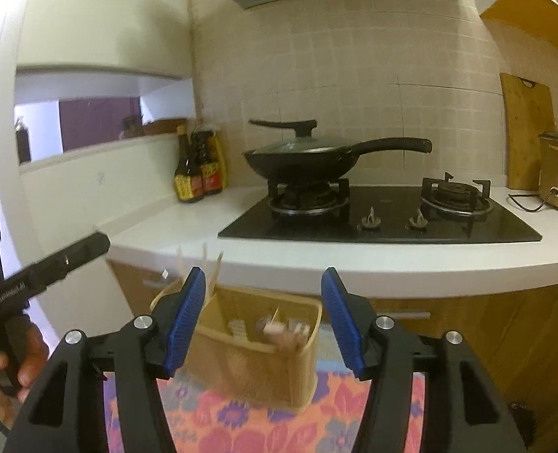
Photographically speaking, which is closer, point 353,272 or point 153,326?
point 153,326

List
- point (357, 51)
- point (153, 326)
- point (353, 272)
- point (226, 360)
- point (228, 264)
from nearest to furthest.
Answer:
point (153, 326)
point (226, 360)
point (353, 272)
point (228, 264)
point (357, 51)

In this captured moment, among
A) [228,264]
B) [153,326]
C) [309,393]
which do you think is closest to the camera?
[153,326]

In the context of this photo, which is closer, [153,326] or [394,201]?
[153,326]

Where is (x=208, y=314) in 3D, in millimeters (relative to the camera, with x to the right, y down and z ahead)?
(-86, 110, 288)

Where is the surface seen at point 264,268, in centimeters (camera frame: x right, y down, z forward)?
(-2.2, 6.7, 40.0)

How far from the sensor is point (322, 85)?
78.2 cm

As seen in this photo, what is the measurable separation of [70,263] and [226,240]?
0.373m

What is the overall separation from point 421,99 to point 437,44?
9.64 inches

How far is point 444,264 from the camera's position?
0.326 metres

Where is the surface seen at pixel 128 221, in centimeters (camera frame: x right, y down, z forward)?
(-44.2, -0.9, 63.7)

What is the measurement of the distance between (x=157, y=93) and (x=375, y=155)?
98.8cm

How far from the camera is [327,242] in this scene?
451mm

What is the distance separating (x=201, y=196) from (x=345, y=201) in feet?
1.639

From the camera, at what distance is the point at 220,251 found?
1.496 ft

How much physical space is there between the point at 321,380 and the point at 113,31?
1.001 meters

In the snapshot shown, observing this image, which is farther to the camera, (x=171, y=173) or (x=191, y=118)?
(x=191, y=118)

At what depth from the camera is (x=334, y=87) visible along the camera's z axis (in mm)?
773

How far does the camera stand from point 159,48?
0.668m

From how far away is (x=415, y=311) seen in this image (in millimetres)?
362

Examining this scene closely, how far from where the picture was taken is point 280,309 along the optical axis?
269 millimetres

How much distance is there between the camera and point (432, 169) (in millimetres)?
775

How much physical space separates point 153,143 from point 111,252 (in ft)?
1.304
